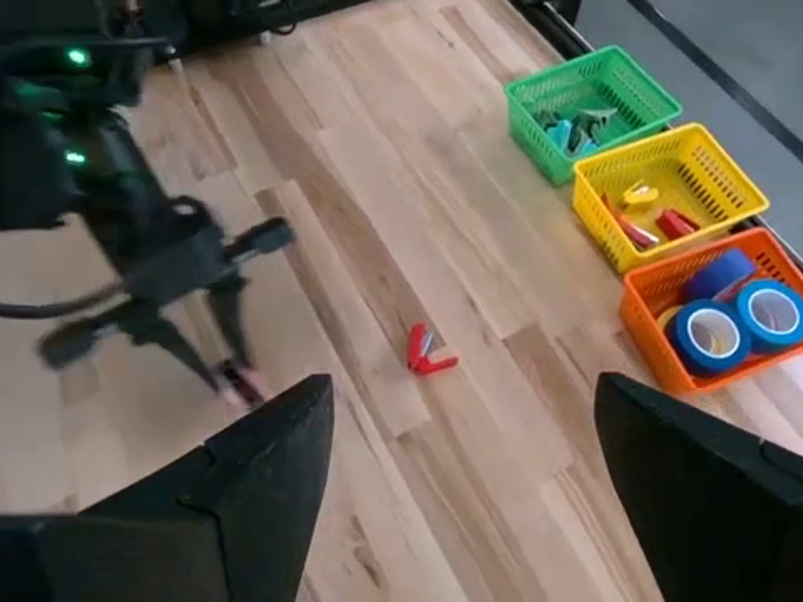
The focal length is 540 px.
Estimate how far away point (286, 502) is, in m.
0.078
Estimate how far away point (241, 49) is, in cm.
63.6
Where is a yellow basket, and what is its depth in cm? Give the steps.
Position in the image: (681, 161)
Endpoints: (586, 223), (735, 162)
Span in pixels = sqrt((735 - 586)^2 + (223 - 162)^2) = 161 px
Physical span: about 15.9 cm
Distance from the camera = focal length * physical span / span in pixels = 540 * 15.9 / 161 = 53.3 cm
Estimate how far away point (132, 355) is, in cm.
45.6
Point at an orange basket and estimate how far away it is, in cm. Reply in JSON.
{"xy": [654, 283], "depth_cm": 47.9}
